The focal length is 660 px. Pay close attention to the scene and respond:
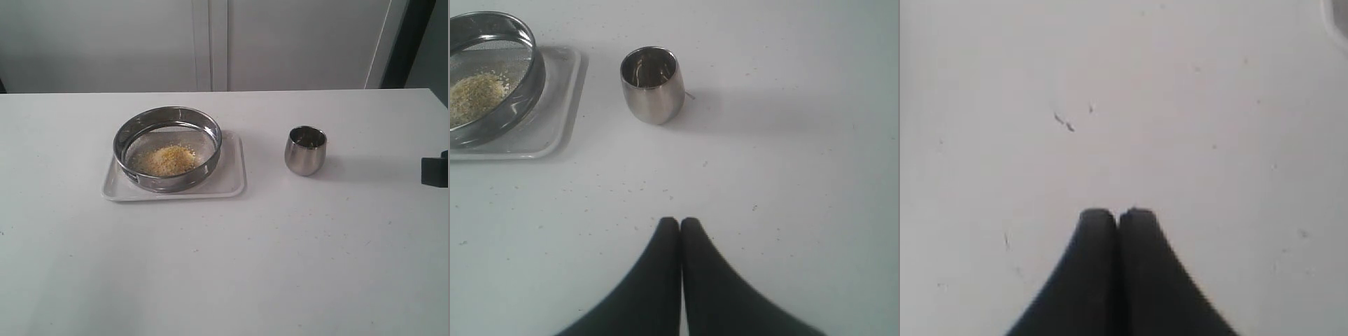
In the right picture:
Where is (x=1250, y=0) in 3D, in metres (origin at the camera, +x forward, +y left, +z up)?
(0.397, -0.078, 0.102)

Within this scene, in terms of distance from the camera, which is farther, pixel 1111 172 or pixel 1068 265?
pixel 1111 172

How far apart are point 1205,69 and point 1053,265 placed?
5.49 inches

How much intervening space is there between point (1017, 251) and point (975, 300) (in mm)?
29

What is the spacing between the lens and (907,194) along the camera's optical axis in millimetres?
335

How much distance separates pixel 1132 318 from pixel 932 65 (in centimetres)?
30.7

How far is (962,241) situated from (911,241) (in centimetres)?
2.4

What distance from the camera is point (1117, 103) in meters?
0.36

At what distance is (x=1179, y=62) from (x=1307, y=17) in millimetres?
86

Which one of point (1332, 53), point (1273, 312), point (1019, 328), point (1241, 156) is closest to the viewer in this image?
point (1019, 328)

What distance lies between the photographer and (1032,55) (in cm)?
37.1

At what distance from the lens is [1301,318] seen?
0.33m

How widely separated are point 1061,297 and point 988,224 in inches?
9.89

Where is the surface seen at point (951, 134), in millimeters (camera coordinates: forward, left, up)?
(348, 91, 17)

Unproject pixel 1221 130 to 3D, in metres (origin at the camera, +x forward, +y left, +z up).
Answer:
(0.362, -0.053, 0.020)

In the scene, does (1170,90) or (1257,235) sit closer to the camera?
(1257,235)

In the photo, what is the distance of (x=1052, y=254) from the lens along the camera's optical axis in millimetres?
330

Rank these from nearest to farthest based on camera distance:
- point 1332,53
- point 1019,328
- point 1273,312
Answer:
point 1019,328, point 1273,312, point 1332,53

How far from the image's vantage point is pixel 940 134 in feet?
1.14

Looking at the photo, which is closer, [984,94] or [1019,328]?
[1019,328]

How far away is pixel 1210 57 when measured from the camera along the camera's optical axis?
380 millimetres

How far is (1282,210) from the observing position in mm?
348

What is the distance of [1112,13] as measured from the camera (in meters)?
0.39
